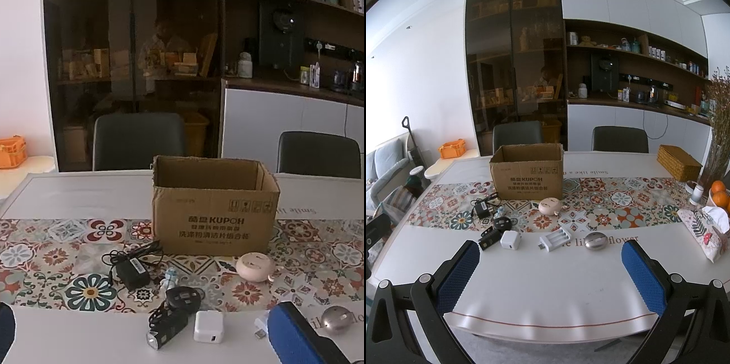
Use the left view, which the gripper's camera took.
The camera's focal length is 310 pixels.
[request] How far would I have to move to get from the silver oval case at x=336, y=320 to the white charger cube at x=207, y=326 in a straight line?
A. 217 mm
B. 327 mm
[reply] A
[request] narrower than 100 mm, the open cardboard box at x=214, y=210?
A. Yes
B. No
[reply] B
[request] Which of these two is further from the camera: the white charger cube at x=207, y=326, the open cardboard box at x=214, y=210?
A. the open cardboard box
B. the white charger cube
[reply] A
